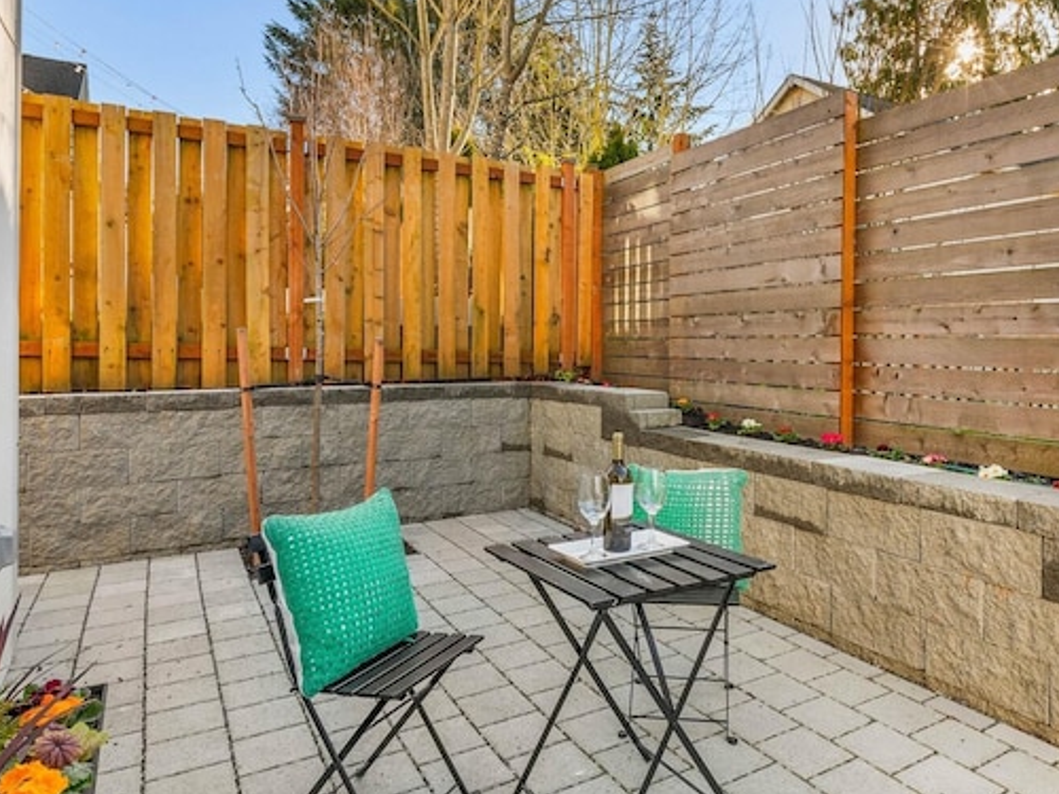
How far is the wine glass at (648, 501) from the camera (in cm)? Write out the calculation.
Endpoints: (642, 466), (653, 530)
Actual size: about 20.3 cm
Apparent size = sqrt((653 - 642)^2 + (530 - 466)^2) = 65 px
Focal length: about 750 px
Depth = focal length * actual size / apparent size = 750 * 20.3 / 65 = 234.2 cm
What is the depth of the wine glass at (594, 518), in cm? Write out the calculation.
Endpoints: (595, 472), (590, 555)
Actual size: about 24.7 cm
Apparent size = sqrt((595 - 590)^2 + (555 - 472)^2) = 83 px
Depth = focal length * actual size / apparent size = 750 * 24.7 / 83 = 223.2 cm
